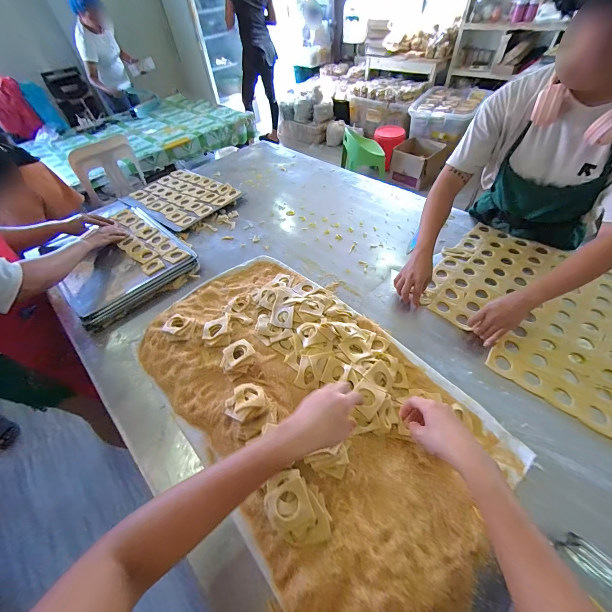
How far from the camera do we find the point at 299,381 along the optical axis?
0.593 m

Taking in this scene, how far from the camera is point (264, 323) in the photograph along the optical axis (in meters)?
0.682

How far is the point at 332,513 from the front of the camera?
0.444m

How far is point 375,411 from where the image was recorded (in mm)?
527

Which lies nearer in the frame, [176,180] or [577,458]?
[577,458]

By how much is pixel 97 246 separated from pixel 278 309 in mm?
656

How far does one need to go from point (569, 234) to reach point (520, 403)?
607 millimetres

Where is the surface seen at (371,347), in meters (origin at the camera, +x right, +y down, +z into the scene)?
(0.151, 0.095, 0.649)

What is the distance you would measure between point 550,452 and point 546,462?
21 mm

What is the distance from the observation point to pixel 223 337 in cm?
66.7

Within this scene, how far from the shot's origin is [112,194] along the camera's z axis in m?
2.027

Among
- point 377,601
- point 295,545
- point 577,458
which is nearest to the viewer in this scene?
point 377,601

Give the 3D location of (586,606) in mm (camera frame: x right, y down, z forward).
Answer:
(239, 256, 240)

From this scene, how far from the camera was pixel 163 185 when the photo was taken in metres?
1.261

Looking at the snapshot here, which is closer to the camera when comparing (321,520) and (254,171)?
(321,520)

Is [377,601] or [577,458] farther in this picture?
[577,458]

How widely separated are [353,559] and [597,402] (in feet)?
1.823

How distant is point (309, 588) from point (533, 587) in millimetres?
273

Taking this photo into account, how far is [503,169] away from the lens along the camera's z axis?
0.764 m

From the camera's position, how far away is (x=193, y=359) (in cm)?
63.9

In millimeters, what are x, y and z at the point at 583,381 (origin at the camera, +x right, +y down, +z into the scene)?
(576, 157, 584)

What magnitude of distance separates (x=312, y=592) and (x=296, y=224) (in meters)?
0.934

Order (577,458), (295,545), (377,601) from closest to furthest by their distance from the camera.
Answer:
(377,601) → (295,545) → (577,458)
